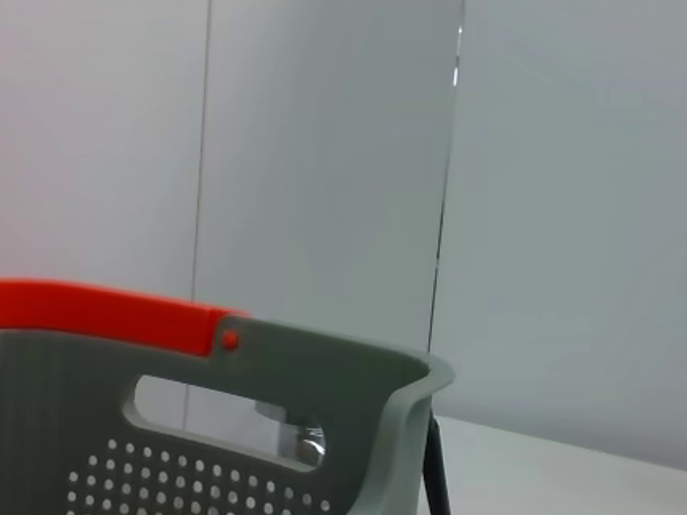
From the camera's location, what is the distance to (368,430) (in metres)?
0.41

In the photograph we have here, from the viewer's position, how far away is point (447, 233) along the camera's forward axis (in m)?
0.99

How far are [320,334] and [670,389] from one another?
59.4 cm

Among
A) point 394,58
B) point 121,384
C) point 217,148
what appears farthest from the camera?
point 394,58

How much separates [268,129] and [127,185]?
6.10 inches

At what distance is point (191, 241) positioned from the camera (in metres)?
0.66

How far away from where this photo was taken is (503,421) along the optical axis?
3.206ft

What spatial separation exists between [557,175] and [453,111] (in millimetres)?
124

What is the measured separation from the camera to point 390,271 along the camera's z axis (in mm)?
923

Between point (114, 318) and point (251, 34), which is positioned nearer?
point (114, 318)

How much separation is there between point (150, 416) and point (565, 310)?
0.46 m

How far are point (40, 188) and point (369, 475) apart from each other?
297mm

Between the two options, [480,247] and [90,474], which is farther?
[480,247]

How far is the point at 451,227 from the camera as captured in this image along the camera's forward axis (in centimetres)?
98.9

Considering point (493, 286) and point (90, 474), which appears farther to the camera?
point (493, 286)

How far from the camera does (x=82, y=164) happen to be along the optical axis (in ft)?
1.84

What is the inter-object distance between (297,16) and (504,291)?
0.37 metres

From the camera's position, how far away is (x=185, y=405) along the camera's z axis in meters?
0.68

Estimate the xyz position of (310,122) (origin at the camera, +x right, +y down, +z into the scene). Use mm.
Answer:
(-26, -106, 768)

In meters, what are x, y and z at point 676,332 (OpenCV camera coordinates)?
(0.312, 0.071, 0.911)

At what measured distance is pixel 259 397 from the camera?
1.447 ft

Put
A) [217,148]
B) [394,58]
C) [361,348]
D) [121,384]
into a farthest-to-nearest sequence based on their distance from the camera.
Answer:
[394,58] → [217,148] → [121,384] → [361,348]

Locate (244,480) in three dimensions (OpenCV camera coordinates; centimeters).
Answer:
(-4.5, 10.2, 44.6)
